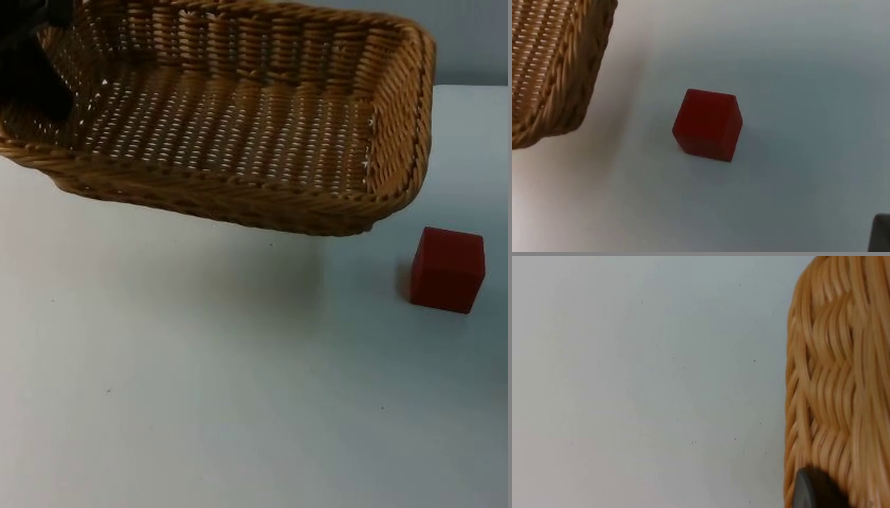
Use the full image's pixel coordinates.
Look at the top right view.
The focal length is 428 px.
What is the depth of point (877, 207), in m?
0.377
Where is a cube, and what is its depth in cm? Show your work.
Pixel: (707, 125)
Edges: (701, 157), (714, 92)
Span in the image = √((714 - 701)² + (157 - 92)²) = 66 px
Physical span ≈ 6.6 cm
Distance from the camera = focal length · physical span / span in the image = 428 · 6.6 / 66 = 42.8 cm
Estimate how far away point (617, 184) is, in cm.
43.5
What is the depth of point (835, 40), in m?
0.477
